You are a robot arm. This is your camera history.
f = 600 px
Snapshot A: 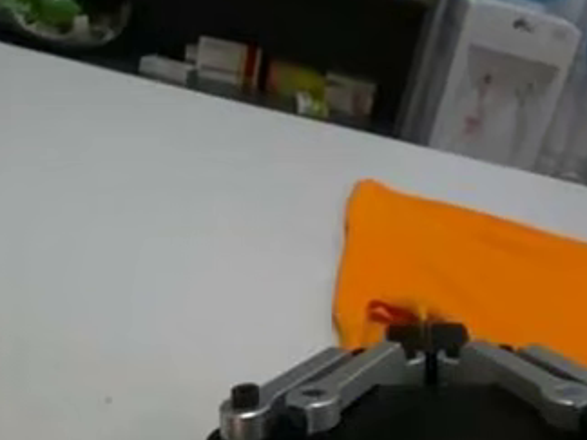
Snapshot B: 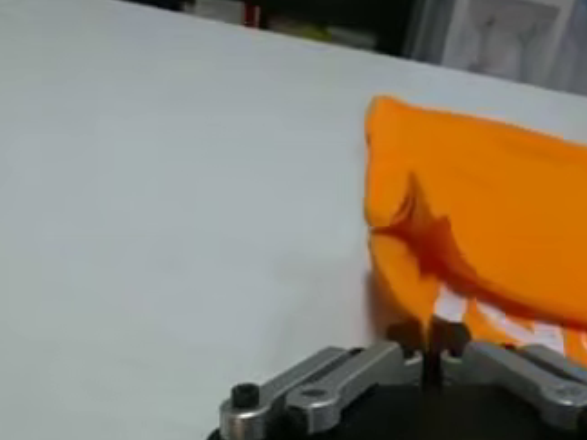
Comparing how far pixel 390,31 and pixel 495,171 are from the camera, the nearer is pixel 495,171.
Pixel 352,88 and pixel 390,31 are 1.323 meters apart.
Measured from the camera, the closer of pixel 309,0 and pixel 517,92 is pixel 517,92.
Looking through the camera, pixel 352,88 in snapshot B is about 0.513 meters away.
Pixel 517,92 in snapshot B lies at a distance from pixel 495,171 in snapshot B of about 0.228 meters.
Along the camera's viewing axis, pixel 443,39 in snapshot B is 1.431 meters out.
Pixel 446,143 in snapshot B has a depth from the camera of 0.416 meters.
